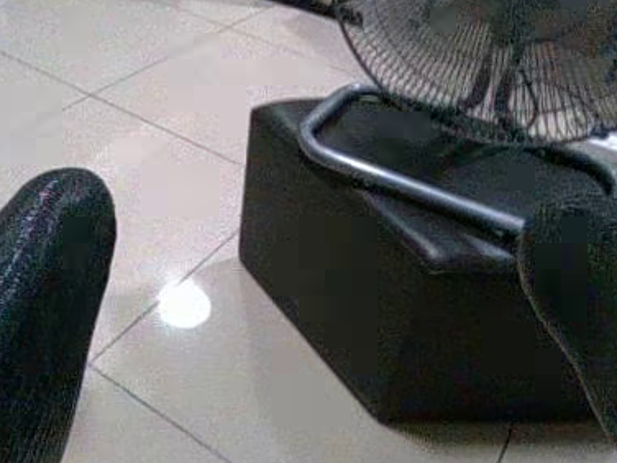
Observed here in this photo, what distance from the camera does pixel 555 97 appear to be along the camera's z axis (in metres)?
0.74

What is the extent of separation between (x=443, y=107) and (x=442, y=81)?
0.04 meters

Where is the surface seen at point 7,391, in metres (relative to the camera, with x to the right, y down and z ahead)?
(-0.029, 0.015, 0.064)

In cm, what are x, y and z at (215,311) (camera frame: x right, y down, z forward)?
(-14.4, 12.2, 104.1)

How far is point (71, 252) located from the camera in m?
0.08

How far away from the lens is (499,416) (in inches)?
37.02

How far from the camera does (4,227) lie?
7.9cm

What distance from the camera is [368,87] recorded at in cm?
97.0

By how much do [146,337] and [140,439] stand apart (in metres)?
0.16

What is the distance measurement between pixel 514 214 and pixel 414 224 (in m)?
0.12

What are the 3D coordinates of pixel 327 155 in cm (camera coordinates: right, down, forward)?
(2.3, -9.3, 81.5)

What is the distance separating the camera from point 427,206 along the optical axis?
79.2 cm

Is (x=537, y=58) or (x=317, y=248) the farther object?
(x=317, y=248)

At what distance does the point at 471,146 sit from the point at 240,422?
19.03 inches

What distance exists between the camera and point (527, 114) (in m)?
0.77

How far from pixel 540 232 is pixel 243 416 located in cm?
86.9

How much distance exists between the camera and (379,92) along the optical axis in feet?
3.19

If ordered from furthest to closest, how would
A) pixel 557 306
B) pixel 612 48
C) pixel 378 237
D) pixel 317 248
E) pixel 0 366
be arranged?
1. pixel 317 248
2. pixel 378 237
3. pixel 612 48
4. pixel 557 306
5. pixel 0 366

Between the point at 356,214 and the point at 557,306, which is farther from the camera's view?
the point at 356,214

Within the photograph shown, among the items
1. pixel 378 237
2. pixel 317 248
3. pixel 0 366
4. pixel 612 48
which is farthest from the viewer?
pixel 317 248

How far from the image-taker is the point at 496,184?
0.84 m

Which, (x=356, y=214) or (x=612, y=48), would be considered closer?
(x=612, y=48)
